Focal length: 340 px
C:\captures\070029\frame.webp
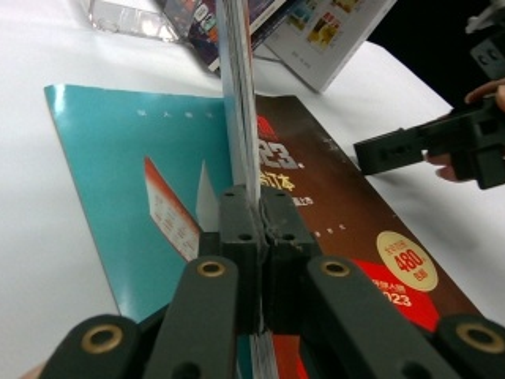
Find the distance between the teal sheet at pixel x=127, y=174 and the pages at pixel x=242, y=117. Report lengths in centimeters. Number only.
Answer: 8.9
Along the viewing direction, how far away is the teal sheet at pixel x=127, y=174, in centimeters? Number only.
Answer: 16.6
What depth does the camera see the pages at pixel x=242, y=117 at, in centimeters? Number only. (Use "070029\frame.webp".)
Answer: 10.1
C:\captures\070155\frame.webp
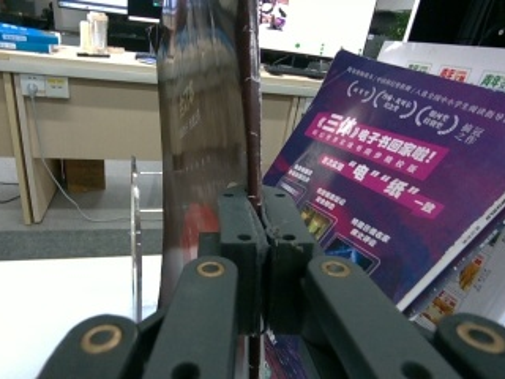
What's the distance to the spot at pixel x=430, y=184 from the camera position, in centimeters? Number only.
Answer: 21.4
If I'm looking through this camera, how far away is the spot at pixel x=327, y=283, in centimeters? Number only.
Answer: 6.8
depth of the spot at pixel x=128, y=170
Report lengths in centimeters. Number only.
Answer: 217.7
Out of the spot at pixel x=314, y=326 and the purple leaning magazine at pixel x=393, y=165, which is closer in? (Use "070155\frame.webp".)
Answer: spot at pixel x=314, y=326
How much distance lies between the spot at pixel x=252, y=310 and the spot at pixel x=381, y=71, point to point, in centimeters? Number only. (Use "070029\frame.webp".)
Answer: 56.1
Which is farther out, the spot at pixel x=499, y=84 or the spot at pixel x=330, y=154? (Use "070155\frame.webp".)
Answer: spot at pixel x=330, y=154
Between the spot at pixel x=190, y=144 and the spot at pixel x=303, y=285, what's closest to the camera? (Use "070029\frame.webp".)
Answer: spot at pixel x=303, y=285
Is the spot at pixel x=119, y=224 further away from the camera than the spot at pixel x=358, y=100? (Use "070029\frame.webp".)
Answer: No
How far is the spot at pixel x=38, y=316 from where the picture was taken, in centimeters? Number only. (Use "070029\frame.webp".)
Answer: 10.8
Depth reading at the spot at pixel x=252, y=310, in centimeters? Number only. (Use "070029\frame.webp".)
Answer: 8.2
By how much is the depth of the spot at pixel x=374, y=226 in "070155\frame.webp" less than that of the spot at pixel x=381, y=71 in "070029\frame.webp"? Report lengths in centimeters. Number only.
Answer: 32.7
